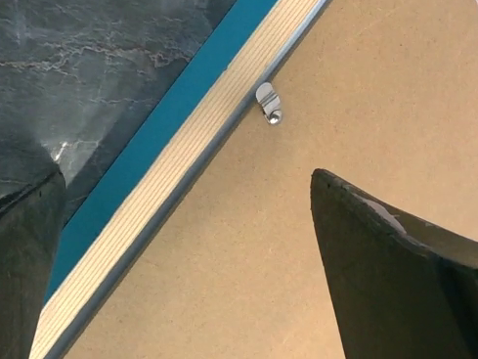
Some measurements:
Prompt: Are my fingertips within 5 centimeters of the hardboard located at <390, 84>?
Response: No

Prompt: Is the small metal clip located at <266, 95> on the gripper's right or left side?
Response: right

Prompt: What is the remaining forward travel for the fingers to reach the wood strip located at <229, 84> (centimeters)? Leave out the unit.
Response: 3

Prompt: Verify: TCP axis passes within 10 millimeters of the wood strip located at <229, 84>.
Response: No

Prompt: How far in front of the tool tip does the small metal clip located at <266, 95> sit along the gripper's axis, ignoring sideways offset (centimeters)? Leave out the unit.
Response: 4

